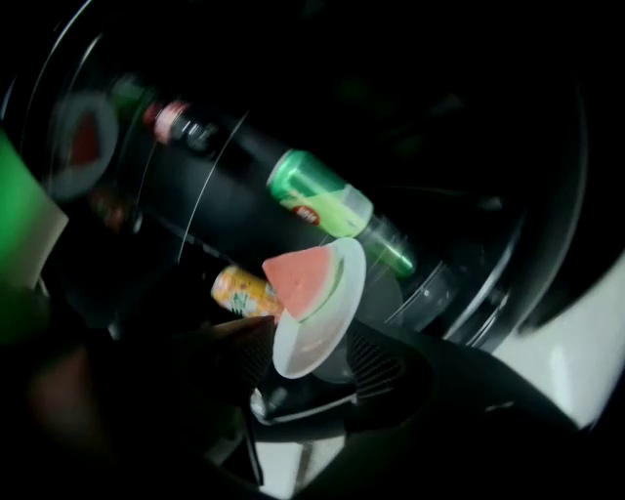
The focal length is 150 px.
Edge to edge, the green can at pixel (x=300, y=183) spans 5.5 cm.
The estimated depth of the green can at pixel (x=300, y=183) from the camera is 12.8 cm.
